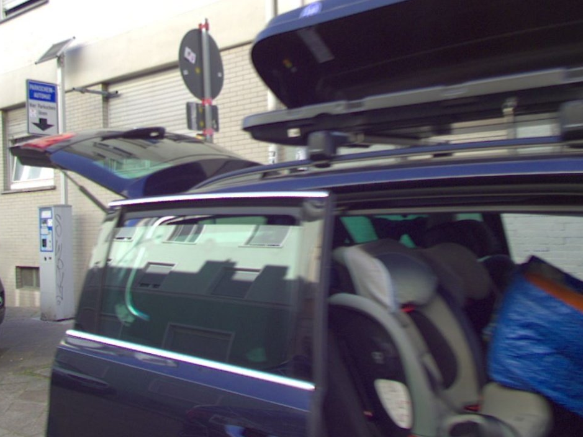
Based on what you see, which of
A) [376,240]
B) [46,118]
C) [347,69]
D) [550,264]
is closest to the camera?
[376,240]

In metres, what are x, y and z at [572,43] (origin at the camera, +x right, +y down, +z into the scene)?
(1.05, -0.64, 2.43)

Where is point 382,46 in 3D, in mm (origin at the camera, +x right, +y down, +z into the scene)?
(396, -735, 2760)

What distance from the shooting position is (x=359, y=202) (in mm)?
1819

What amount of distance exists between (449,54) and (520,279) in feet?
3.19

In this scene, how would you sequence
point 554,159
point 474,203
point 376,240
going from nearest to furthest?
point 554,159 < point 474,203 < point 376,240

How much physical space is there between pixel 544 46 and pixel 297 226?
56.2 inches

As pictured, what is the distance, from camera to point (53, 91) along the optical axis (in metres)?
8.59

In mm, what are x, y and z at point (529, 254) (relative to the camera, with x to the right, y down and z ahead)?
(847, 126, 2291)

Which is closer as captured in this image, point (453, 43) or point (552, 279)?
point (552, 279)

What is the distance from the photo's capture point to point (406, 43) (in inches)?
104

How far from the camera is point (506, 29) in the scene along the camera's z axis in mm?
2539

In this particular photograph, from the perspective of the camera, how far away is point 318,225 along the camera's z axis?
1.78 m

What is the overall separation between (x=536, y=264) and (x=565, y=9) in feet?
3.00

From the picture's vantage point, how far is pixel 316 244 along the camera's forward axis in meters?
1.76

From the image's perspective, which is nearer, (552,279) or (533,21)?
(552,279)

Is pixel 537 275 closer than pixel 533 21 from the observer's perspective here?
Yes

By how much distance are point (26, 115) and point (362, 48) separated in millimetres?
8445

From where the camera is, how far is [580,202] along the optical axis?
5.34ft

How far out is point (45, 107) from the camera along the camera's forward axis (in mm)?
8451

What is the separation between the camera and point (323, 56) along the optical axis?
2860 millimetres

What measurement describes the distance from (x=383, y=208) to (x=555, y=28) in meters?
1.13

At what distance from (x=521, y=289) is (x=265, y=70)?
4.40 feet
